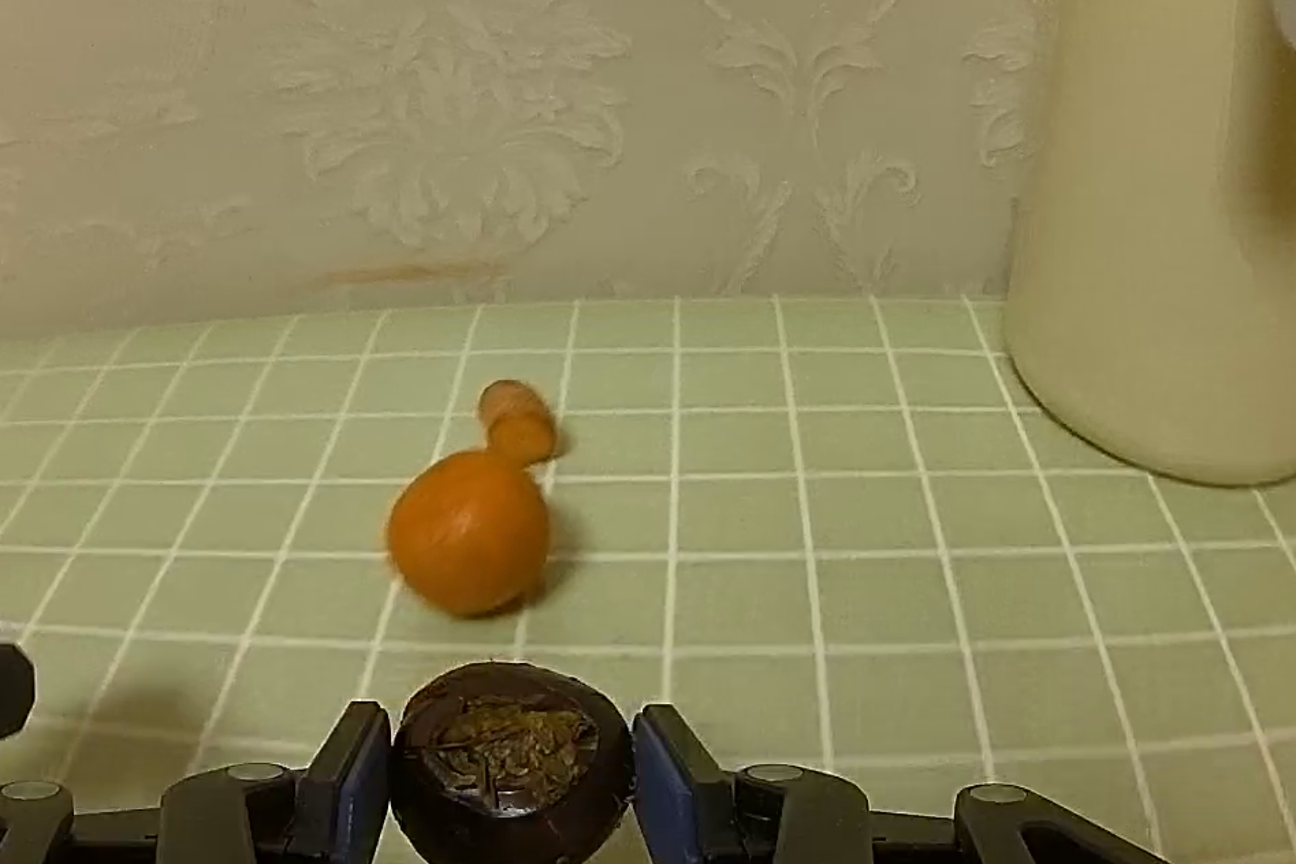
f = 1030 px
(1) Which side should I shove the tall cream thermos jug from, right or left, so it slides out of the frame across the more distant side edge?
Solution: right
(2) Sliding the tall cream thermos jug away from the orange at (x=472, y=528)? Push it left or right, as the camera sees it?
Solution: right
